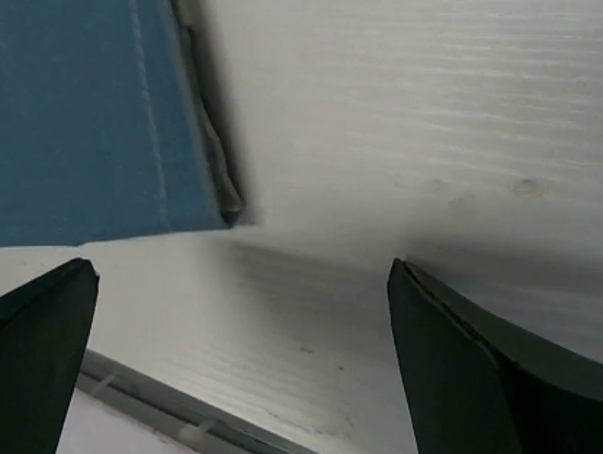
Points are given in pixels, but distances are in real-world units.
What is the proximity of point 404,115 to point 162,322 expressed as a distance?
0.132m

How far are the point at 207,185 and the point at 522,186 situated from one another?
8.5cm

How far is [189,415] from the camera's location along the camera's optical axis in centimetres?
23.5

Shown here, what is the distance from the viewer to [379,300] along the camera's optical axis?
0.518 feet

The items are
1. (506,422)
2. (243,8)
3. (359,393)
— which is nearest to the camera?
(506,422)

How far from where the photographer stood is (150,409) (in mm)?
249

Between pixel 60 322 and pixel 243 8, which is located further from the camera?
pixel 243 8

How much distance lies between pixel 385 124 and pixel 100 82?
96 mm

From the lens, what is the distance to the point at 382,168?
0.463ft

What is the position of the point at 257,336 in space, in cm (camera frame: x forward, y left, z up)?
(19.2, 1.5, -3.7)

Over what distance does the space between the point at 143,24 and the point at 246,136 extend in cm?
4.4

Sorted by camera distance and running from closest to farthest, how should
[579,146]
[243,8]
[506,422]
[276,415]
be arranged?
[506,422] < [579,146] < [243,8] < [276,415]

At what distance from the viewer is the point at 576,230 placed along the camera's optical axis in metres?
0.123

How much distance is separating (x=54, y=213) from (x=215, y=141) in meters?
0.090

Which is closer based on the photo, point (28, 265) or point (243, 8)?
point (243, 8)

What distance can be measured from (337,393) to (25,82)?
0.155m

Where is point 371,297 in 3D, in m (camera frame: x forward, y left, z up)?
(0.159, -0.019, -0.019)

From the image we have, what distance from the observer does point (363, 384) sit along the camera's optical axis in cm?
17.4

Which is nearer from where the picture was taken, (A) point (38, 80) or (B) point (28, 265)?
(A) point (38, 80)

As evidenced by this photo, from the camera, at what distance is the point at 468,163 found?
12.9cm

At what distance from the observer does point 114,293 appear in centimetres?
22.9

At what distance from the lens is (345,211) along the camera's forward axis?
153 mm

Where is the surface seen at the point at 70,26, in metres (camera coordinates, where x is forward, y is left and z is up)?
(0.177, 0.074, 0.064)
